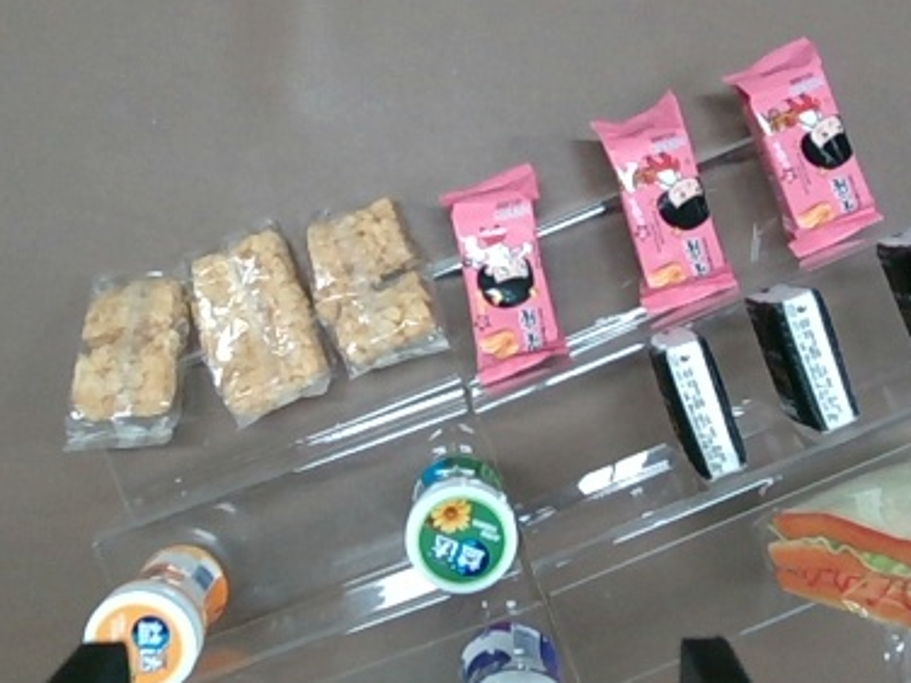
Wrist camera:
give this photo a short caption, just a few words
packaged snacks on clear shelves
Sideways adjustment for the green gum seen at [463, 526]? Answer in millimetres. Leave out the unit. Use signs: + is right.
3
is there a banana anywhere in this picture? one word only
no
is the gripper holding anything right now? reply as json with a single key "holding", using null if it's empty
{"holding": null}
